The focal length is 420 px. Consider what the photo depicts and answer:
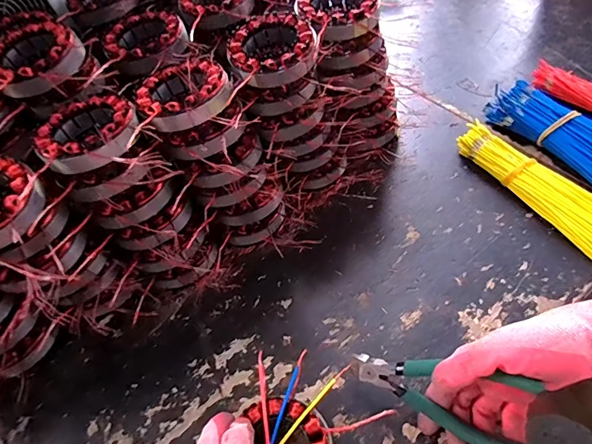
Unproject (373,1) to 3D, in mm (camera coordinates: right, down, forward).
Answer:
(80, -226, 425)

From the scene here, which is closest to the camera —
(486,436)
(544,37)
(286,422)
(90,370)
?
(486,436)

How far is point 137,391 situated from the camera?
1.361 feet

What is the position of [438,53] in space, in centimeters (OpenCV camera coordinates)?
(23.3, -27.4, 66.6)

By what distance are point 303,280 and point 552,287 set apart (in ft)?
0.828

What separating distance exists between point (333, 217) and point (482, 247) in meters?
0.173

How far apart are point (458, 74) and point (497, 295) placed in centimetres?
37.3

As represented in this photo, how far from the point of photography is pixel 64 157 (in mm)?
359

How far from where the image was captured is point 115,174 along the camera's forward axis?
1.263 feet

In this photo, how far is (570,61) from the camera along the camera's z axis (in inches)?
23.92

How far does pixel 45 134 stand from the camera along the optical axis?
1.243 feet

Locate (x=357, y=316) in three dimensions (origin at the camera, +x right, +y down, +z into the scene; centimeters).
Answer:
(6.3, 9.6, 42.0)

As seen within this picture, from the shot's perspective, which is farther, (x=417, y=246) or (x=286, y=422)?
(x=417, y=246)

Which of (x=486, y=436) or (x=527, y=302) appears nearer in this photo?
(x=486, y=436)

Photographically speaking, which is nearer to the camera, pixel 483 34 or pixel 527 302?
pixel 527 302

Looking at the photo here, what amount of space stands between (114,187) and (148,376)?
18.8 cm

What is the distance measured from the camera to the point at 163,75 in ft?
1.385

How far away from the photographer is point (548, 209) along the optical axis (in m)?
0.439

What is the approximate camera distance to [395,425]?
35.0 cm

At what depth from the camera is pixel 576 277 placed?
0.397 m

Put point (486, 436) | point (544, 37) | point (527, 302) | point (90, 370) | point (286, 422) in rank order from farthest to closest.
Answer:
1. point (544, 37)
2. point (90, 370)
3. point (527, 302)
4. point (286, 422)
5. point (486, 436)

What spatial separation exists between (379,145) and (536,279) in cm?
24.2

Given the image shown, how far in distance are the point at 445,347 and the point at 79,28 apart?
0.584m
